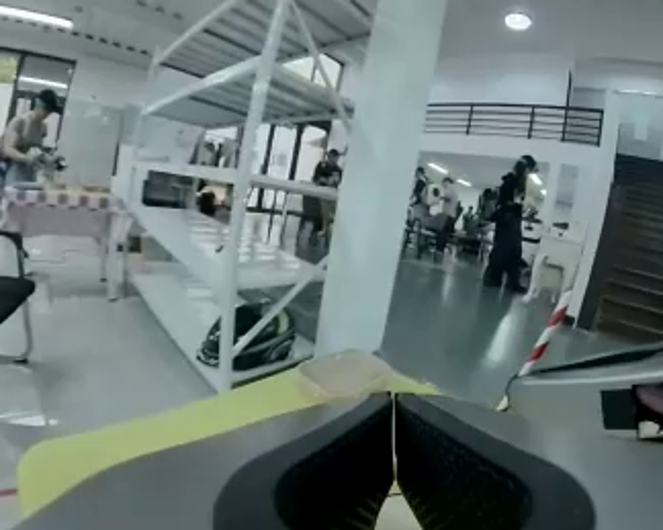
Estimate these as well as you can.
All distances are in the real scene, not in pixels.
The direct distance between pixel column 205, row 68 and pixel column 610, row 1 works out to 6.7 meters.
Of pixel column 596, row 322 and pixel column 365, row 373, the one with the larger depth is pixel column 596, row 322.
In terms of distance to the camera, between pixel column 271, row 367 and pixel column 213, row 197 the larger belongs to pixel column 213, row 197.
